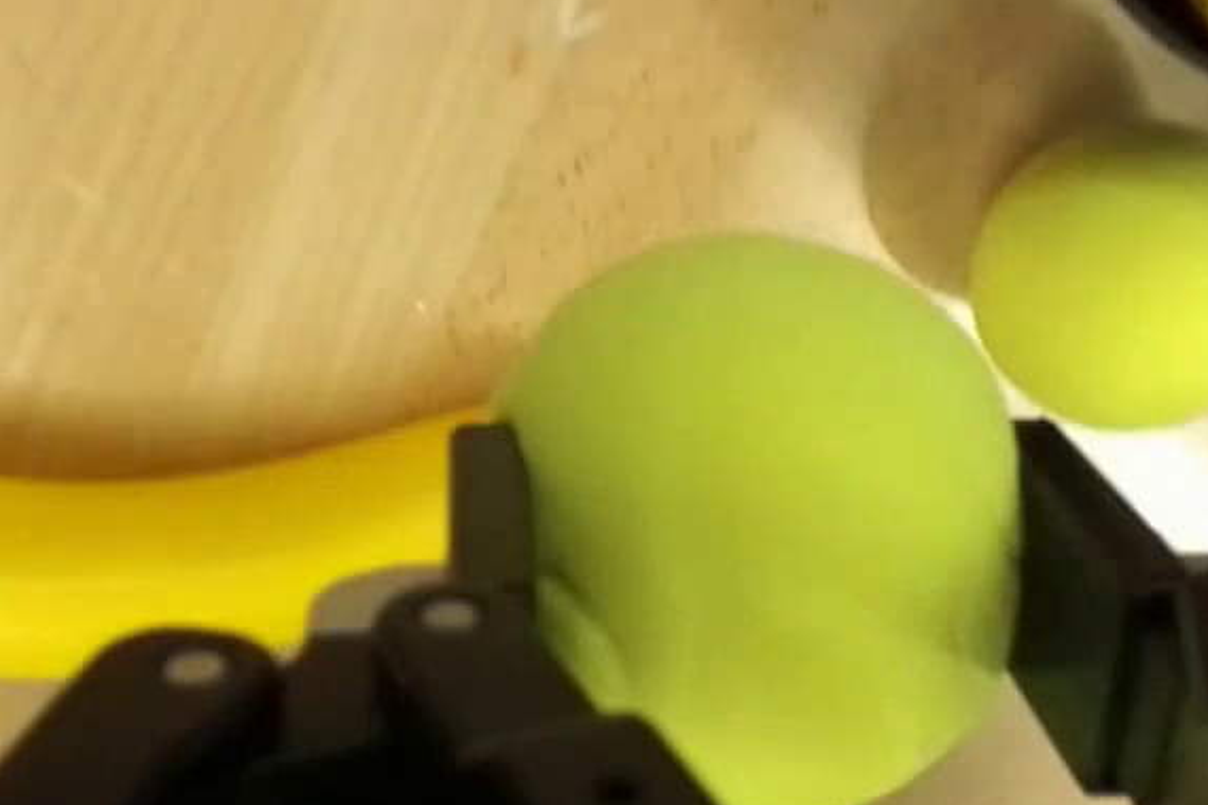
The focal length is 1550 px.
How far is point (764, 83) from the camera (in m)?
0.30
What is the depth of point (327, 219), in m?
0.30
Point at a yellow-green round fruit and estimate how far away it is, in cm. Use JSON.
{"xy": [1139, 255], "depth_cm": 27.7}
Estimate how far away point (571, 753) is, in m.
0.10
